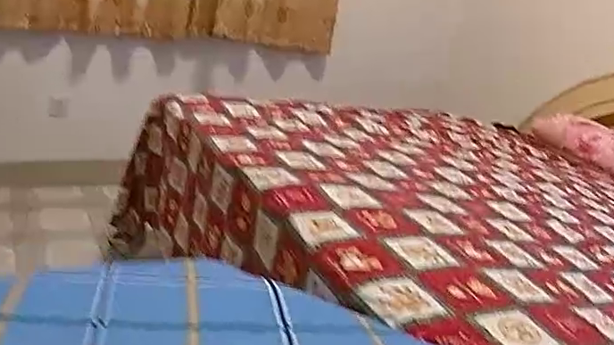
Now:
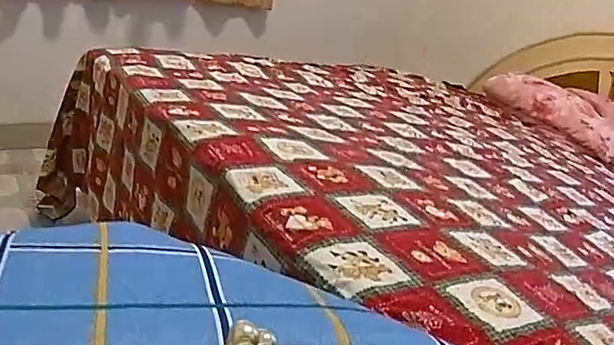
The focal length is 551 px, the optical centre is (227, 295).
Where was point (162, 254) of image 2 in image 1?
[241, 287]
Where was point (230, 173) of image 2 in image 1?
[294, 217]
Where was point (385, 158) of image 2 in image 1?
[433, 203]
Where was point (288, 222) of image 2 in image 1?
[344, 261]
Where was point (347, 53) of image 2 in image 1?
[402, 97]
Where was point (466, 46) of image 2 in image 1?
[515, 89]
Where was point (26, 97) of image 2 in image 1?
[96, 135]
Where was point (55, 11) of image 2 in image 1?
[124, 54]
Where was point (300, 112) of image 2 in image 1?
[357, 160]
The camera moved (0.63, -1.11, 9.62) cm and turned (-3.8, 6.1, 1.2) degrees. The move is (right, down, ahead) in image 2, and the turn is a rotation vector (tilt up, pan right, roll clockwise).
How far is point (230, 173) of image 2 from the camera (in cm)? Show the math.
Match in image 1: (294, 217)
Lens distortion: small
With the camera's turn undone = (294, 217) rotated by (3.8, -6.1, -1.2) degrees = (233, 179)
Shift in y = 179 - 173 = 6 px, too small to triangulate
Depth by eye ≈ 67.2 cm
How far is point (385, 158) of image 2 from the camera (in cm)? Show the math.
Match in image 1: (433, 203)
Lens distortion: too large to triangulate
Depth by eye ≈ 82.5 cm
